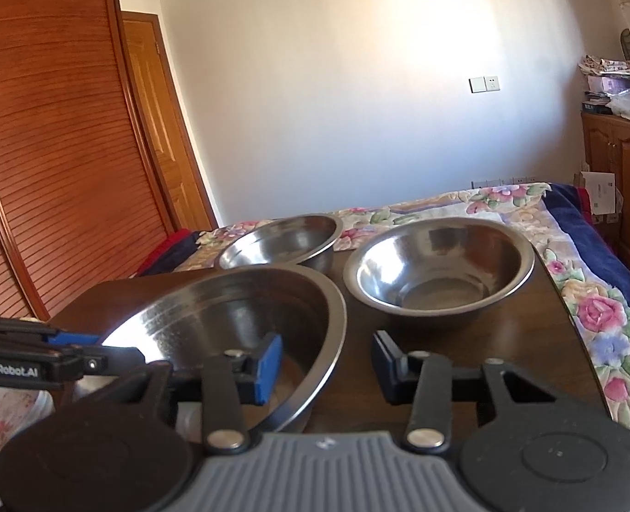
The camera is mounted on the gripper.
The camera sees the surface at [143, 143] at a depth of 123 cm.
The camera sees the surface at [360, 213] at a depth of 133 cm.
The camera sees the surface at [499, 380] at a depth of 7 cm.
